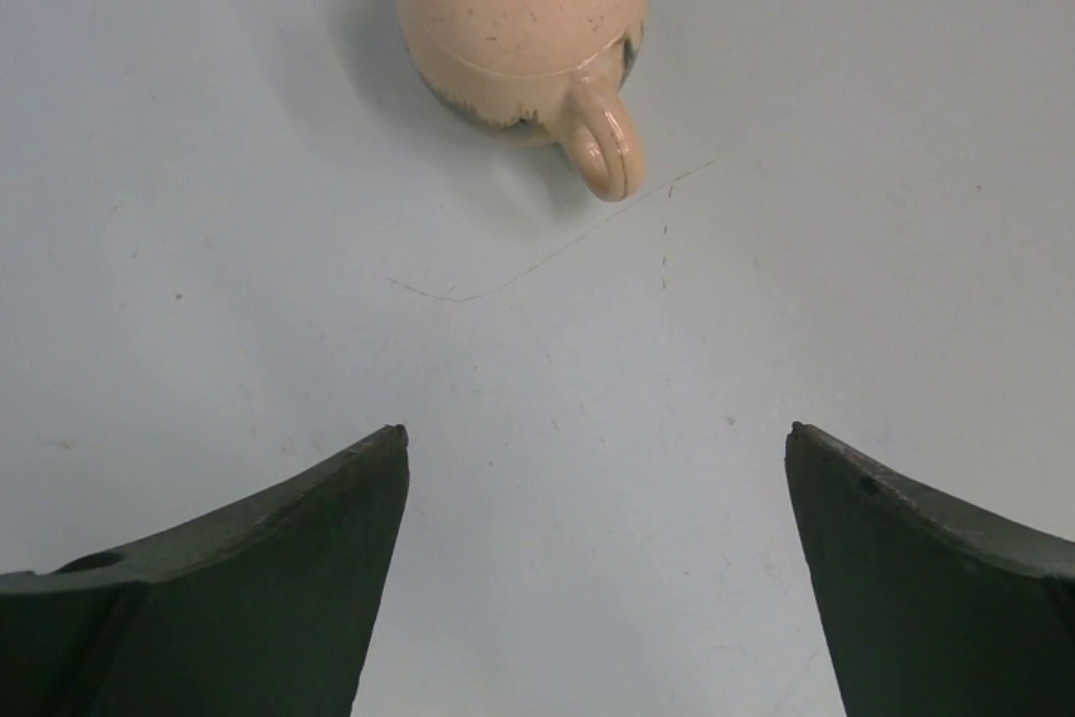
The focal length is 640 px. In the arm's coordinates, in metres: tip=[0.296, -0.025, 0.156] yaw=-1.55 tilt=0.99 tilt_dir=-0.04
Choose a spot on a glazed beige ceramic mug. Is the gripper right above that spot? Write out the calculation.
Glazed beige ceramic mug: pixel (523, 60)
Where the gripper would land: (576, 439)
Error right in the picture ~ -0.021 m
Error up in the picture ~ 0.137 m
Picture right, in the arm's axes = (cos(yaw), sin(yaw)) = (cos(-1.55), sin(-1.55)) = (0.021, -1.000)
Picture up, in the arm's axes = (-sin(yaw), cos(yaw)) = (1.000, 0.021)
Move = error right * picture right + error up * picture up = -0.021 * (0.021, -1.000) + 0.137 * (1.000, 0.021) = (0.137, 0.024) m
Target = tip + move = (0.296, -0.025) + (0.137, 0.024) = (0.433, -0.001) m
Distance to move = sqrt(0.137**2 + 0.024**2) = 0.139 m
Lined up (within 0.02 m)? 0.139 >= 0.02, so no
